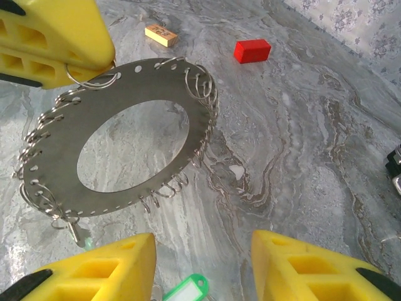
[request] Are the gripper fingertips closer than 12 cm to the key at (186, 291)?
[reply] No
